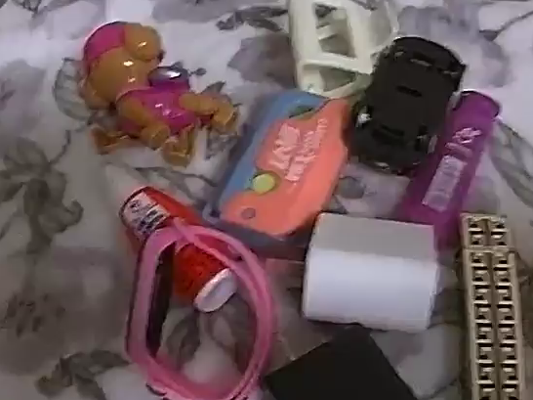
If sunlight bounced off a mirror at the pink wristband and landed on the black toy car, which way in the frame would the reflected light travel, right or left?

right

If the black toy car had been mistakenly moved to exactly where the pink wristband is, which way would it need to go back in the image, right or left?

right

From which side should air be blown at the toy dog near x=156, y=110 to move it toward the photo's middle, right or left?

left

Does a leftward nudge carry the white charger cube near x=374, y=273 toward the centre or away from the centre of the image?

toward the centre

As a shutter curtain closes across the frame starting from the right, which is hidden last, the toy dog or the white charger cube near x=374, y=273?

the toy dog

